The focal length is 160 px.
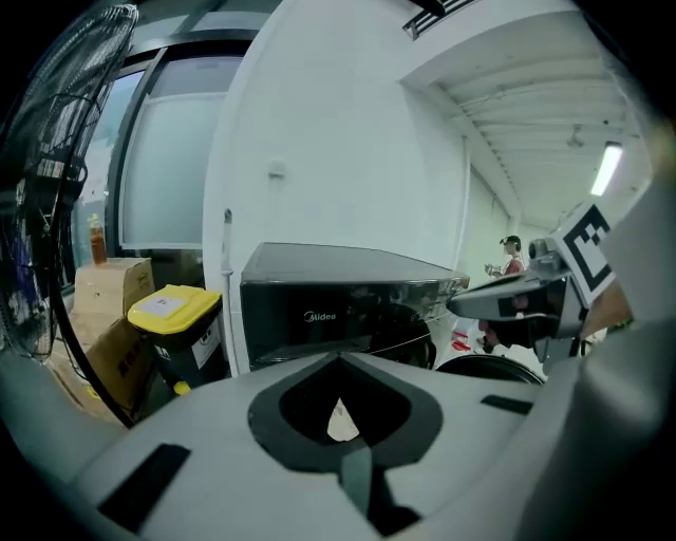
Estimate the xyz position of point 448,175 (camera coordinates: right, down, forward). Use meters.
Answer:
(1.141, -0.981, 1.282)

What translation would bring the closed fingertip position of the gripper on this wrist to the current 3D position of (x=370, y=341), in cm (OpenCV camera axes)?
(5.1, 7.0, 15.4)

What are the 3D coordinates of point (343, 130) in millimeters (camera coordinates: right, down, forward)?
(46, -888, 804)

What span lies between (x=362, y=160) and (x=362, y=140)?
14.6 cm

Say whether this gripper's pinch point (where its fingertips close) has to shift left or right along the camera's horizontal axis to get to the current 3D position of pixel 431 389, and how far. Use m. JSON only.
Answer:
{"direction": "right", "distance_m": 0.032}

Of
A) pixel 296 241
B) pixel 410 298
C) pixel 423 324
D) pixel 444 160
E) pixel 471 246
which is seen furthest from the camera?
pixel 471 246

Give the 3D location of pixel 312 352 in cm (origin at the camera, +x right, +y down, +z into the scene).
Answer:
(-3.7, 12.4, 22.9)

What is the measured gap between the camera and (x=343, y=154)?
0.854 m

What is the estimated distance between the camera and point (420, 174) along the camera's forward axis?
3.703 feet

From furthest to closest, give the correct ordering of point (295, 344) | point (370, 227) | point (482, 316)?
1. point (370, 227)
2. point (295, 344)
3. point (482, 316)

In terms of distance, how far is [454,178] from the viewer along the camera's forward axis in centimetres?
133.5

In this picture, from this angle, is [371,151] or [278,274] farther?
[371,151]

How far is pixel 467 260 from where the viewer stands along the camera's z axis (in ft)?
7.074

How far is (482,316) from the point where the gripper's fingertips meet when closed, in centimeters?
14.3

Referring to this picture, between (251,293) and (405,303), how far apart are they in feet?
0.813

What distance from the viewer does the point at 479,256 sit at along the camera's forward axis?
236.6 centimetres

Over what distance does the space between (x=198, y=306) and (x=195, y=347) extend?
18.5 cm

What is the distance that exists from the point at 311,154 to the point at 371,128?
50.1 cm

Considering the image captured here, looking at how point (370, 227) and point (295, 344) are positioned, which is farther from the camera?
point (370, 227)

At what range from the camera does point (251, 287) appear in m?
0.182

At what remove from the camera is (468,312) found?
0.455ft

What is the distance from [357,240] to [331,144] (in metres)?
0.633

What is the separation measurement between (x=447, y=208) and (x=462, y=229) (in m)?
0.398

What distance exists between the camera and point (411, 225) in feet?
4.009

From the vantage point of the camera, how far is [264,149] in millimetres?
687

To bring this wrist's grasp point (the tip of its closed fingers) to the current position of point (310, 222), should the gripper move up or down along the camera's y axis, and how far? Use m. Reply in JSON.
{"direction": "up", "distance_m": 0.342}

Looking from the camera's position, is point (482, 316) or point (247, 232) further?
point (247, 232)
